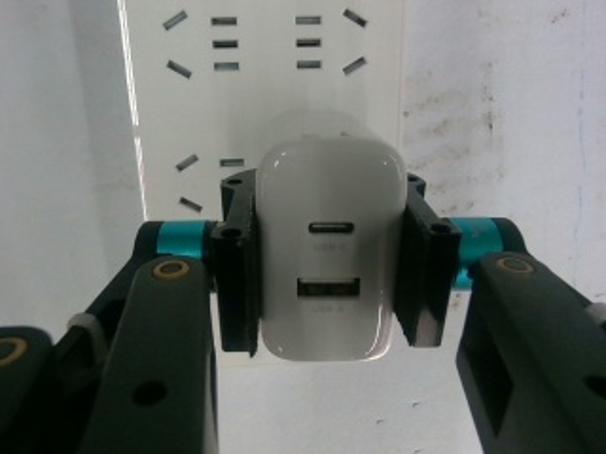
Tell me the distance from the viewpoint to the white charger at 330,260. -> ~0.092 metres
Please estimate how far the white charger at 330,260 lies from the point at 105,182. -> ~0.109 metres
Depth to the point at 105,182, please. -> ~0.157 metres
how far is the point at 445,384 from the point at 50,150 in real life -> ~0.201 metres
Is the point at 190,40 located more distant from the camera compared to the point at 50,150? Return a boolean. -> False
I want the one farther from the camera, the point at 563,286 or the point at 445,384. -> The point at 445,384
